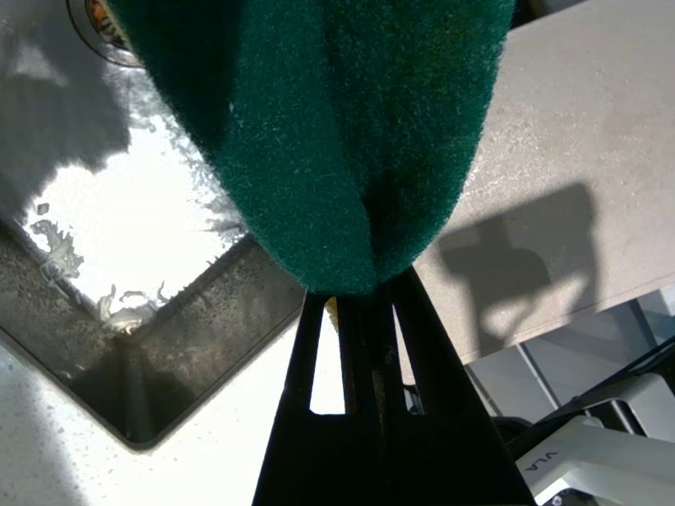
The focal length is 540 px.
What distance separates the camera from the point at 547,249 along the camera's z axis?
46.6 cm

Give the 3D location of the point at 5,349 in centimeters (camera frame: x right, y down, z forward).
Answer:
(-22.0, 6.4, 34.4)

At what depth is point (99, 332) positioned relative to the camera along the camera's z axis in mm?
545

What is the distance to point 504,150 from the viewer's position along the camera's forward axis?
0.447 meters

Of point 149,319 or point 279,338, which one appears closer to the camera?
point 279,338

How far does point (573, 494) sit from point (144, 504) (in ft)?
1.230

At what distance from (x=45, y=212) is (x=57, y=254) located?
45 mm

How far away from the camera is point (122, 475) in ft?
1.267

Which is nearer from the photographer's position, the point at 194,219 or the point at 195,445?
the point at 195,445

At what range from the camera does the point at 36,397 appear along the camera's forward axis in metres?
0.355

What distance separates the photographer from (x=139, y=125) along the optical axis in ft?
1.868

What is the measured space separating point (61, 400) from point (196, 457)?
0.362ft

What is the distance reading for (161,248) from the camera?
1.934 ft

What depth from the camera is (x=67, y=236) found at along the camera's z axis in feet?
1.813

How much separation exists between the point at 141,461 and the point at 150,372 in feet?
0.405

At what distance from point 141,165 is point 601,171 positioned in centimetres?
44.7

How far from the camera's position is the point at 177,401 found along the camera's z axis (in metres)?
0.420

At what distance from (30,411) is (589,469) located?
45.3 centimetres

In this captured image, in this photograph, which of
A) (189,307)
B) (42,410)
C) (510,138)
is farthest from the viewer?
(189,307)

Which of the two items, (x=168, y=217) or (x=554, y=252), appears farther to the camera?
(x=168, y=217)

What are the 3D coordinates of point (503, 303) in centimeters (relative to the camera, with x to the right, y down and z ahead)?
(14.1, 4.4, 46.5)

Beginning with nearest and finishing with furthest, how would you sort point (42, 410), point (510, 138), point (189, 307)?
point (42, 410), point (510, 138), point (189, 307)

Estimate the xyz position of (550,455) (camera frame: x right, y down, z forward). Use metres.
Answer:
(0.201, 0.193, 0.510)
